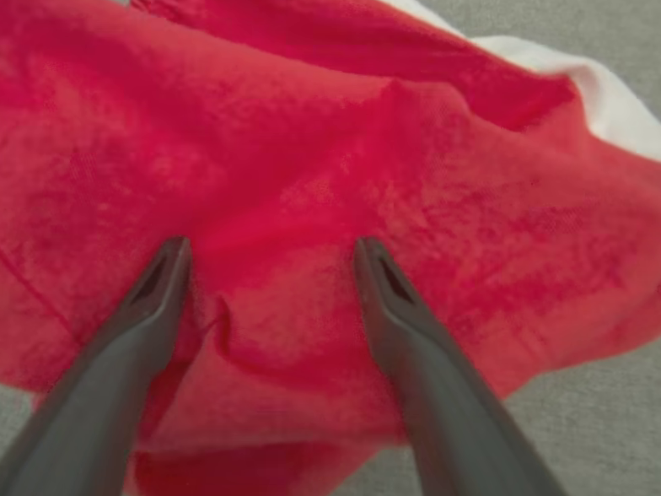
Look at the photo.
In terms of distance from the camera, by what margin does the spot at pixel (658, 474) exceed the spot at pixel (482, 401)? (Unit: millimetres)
My estimate is 46 millimetres.
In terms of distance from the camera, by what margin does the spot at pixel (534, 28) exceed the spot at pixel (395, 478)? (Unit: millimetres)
My estimate is 49 millimetres.
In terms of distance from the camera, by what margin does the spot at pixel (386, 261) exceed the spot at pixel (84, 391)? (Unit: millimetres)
My estimate is 32 millimetres.
